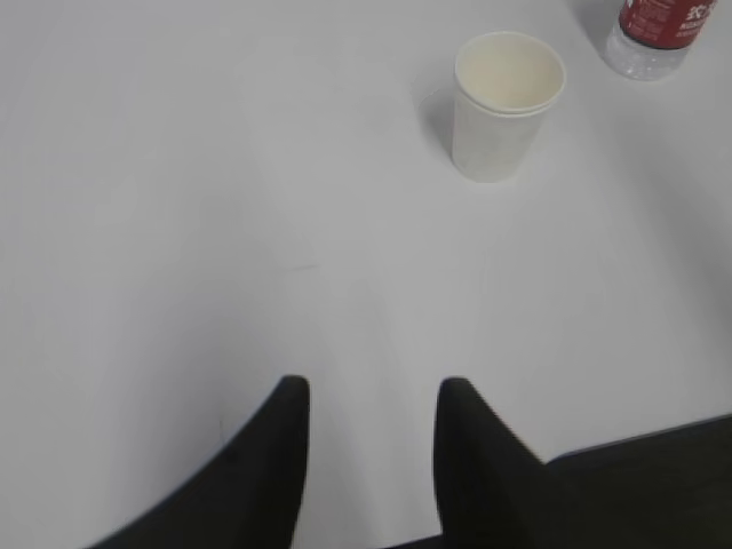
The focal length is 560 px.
Is it more than 20 cm from the camera to the surface at x=223, y=530? (Y/N)
N
The surface at x=375, y=101 vs the surface at x=76, y=383: is the first one nearer the camera? (Y/N)
N
Quick one: depth of the surface at x=208, y=54? Answer in a sentence.
I'd say 50.4 cm.
Estimate the distance between the camera and the surface at x=424, y=297. Tell me briefly.
Approximately 36.9 cm.
Please report the distance between the lens and the surface at x=106, y=438. Tell me briefly.
Estimated at 32.5 cm.
Depth to the surface at x=644, y=508, please. Tell me briefly.
Somewhere near 30.0 cm.
Find the distance between the surface at x=76, y=383 and the surface at x=424, y=297. Tell me briefly.
Somewhere around 22.1 cm.
